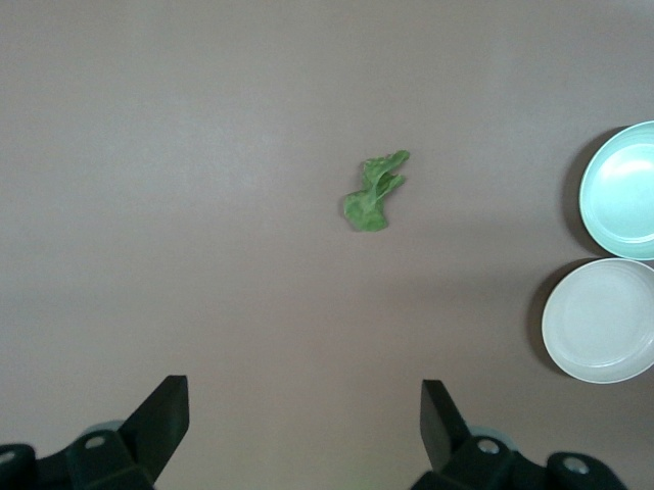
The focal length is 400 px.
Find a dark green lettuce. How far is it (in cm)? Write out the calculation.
Position in the image: (374, 195)
Opposite edges: (359, 230), (387, 155)
Span in pixels = √((387 - 359)² + (230 - 155)²) = 80 px
True span ≈ 11.9 cm
Distance from the camera = focal length × true span / span in pixels = 400 × 11.9 / 80 = 59.5 cm
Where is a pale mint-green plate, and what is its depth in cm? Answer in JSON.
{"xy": [623, 189], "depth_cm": 57.6}
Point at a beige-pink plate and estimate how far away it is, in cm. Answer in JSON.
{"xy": [600, 320], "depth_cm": 61.0}
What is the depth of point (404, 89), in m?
0.57
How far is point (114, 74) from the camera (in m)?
0.58
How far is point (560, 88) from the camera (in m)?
0.57
